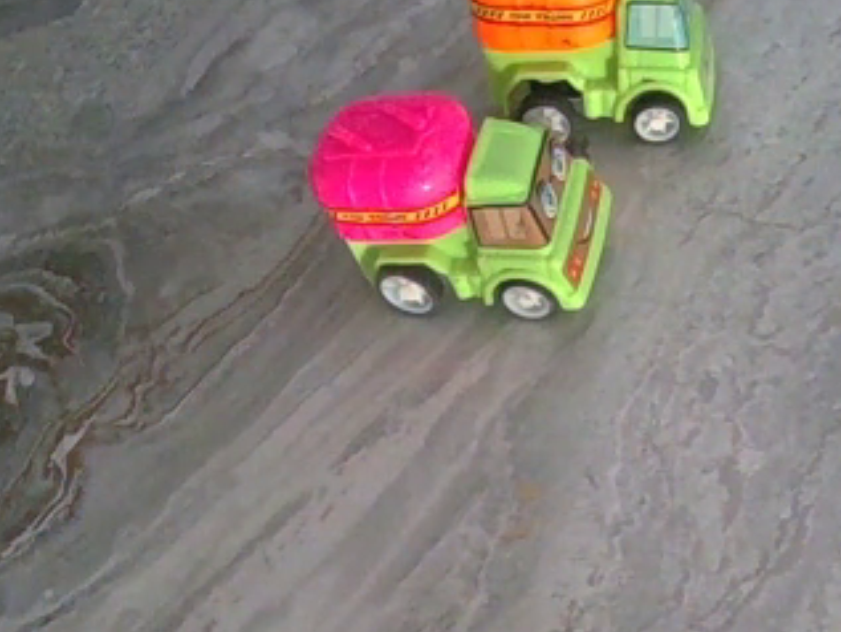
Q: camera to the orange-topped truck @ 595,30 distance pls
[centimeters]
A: Its depth is about 20.2 cm.
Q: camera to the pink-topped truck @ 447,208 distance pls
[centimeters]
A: Its depth is about 18.2 cm.
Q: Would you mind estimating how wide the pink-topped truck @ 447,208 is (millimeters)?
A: 34 mm or so.
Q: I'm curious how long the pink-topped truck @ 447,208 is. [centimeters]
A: My estimate is 5.4 cm.
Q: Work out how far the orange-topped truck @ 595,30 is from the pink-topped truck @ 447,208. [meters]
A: approx 0.052 m
